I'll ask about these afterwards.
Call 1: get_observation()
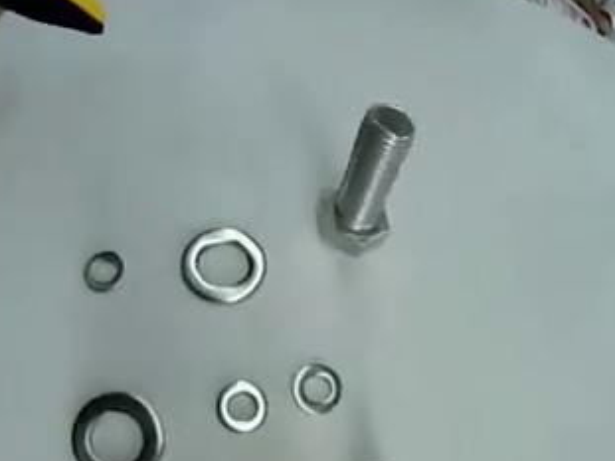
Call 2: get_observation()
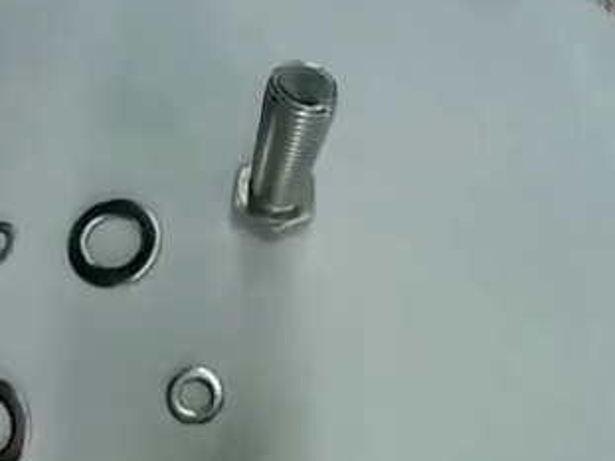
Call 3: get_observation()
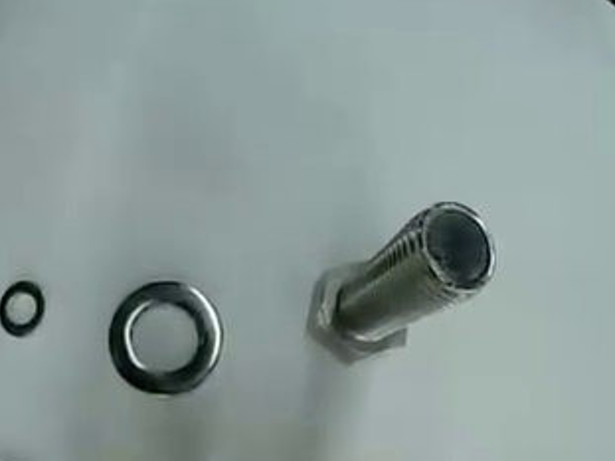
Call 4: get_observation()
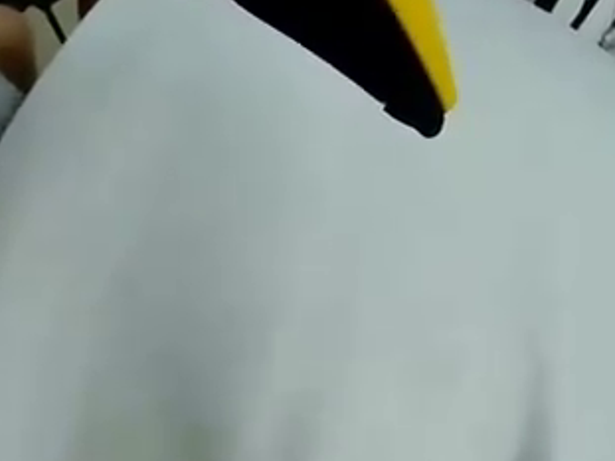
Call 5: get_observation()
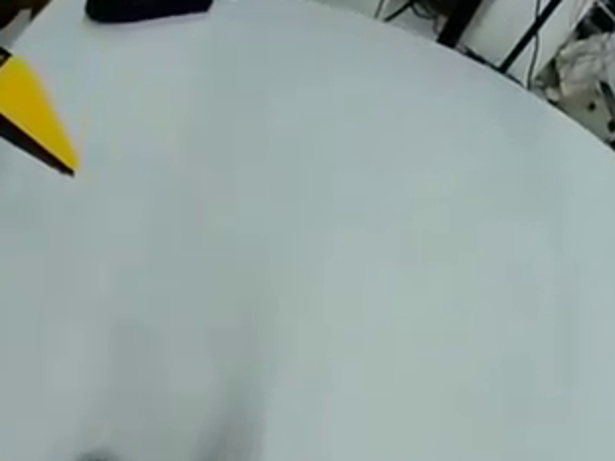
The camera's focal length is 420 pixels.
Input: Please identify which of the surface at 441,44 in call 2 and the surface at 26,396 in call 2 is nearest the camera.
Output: surface at 26,396 in call 2
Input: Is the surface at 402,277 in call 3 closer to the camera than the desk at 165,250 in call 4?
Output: Yes.
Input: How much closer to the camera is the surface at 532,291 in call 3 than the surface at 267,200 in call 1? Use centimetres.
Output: 4.1
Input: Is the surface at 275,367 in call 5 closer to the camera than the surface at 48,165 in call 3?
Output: No.
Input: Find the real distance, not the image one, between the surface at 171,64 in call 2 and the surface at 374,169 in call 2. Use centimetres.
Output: 10.7
